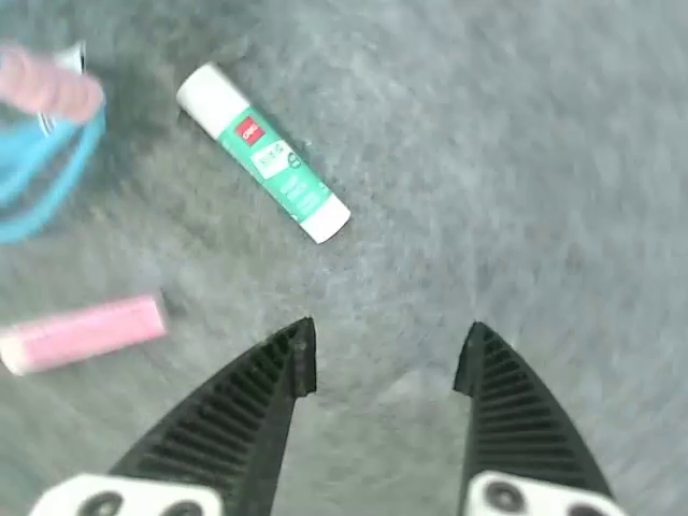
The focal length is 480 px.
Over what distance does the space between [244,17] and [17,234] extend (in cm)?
12.7

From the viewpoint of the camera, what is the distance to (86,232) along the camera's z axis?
199mm

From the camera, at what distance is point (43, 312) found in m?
0.199

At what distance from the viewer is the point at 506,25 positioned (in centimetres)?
22.3

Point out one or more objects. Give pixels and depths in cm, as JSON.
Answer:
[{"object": "glue stick", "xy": [263, 151], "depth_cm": 19.5}, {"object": "blue loop strap", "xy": [70, 175], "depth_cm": 19.4}, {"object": "pink eraser", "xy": [81, 332], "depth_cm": 18.8}]

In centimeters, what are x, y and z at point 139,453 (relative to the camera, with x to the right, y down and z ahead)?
(-3.7, 3.3, 8.3)

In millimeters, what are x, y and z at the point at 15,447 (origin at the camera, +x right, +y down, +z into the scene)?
(-143, 80, 205)

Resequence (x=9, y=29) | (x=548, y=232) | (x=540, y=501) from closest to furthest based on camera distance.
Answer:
(x=540, y=501) < (x=9, y=29) < (x=548, y=232)

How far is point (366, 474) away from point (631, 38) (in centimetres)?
25.0

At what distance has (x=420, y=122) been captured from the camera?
0.220m

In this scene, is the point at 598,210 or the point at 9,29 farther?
the point at 598,210

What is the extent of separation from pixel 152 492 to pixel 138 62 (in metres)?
0.176

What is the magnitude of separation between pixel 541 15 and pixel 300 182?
0.139 m

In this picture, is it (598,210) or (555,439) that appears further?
(598,210)

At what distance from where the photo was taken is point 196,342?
21.3 cm

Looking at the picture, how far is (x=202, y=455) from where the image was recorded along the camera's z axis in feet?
0.279

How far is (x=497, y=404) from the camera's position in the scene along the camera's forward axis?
98 mm

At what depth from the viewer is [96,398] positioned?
0.208m
